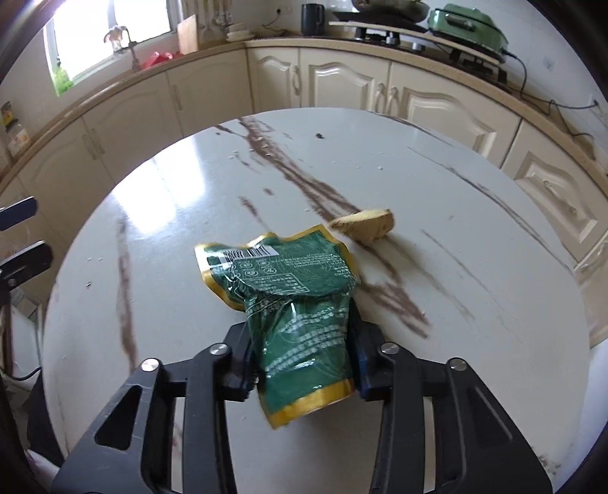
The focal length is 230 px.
(1) Would you say the marble table located at (475, 304) lies more than 90 millimeters from where the camera is? (Y/N)
Solution: Y
(2) Could you estimate how far the green snack wrapper is from the camera?
Solution: 87 millimeters
(3) I'm wondering how far pixel (151, 272) is from pixel (173, 185).
Solution: 95 millimeters
(4) Give me the depth of pixel (341, 432).
Solution: 83 millimeters
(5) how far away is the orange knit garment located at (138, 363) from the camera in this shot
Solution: This photo doesn't show any orange knit garment.
